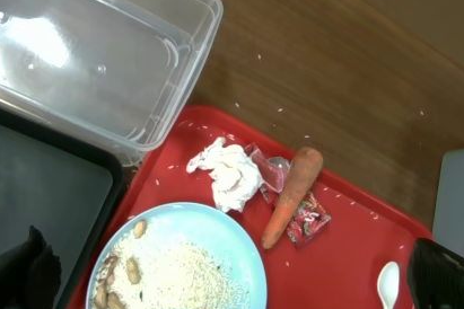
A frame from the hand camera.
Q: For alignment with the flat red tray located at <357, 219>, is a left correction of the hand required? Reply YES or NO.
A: NO
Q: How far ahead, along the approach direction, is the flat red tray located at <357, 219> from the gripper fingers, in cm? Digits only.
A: 30.9
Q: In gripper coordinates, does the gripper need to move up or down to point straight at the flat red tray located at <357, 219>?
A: down
